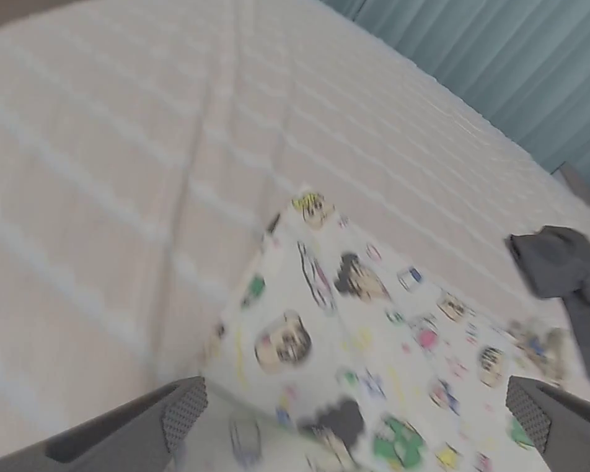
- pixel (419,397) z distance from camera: 0.26 m.
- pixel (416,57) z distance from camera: 1.17 m.
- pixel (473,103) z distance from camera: 1.23 m.
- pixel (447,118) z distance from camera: 0.78 m.
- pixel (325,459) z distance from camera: 0.20 m.
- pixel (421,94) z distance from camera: 0.80 m.
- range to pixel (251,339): 0.24 m.
